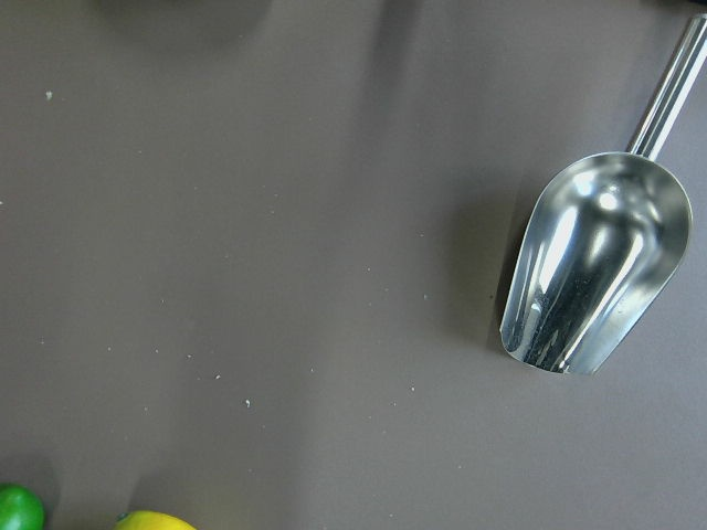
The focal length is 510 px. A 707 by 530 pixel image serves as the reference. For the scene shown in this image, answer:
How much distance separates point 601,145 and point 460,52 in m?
0.12

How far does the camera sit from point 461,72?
35.7 centimetres

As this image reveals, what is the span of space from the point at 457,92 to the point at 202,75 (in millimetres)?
179

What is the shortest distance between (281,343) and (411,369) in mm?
91

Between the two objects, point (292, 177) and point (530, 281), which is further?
point (292, 177)

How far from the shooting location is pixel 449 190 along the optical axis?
1.160ft

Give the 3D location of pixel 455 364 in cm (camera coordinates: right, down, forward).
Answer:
(6.9, 7.0, 34.9)

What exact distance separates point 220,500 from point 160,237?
18.4cm

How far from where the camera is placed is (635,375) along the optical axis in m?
0.35

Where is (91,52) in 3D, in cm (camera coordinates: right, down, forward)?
(-18.5, -14.8, 35.8)

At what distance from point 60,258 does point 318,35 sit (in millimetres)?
237

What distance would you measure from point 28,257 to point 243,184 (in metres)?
0.16

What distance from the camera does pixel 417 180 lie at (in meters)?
0.35

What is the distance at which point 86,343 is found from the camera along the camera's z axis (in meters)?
0.35

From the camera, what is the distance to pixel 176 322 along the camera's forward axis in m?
0.35

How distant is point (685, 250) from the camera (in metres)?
0.31

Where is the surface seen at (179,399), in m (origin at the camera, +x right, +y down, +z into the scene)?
(-0.120, 0.093, 0.349)

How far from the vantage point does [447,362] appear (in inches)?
13.75

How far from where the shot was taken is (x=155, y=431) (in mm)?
348

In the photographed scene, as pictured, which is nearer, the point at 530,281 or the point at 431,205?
the point at 530,281
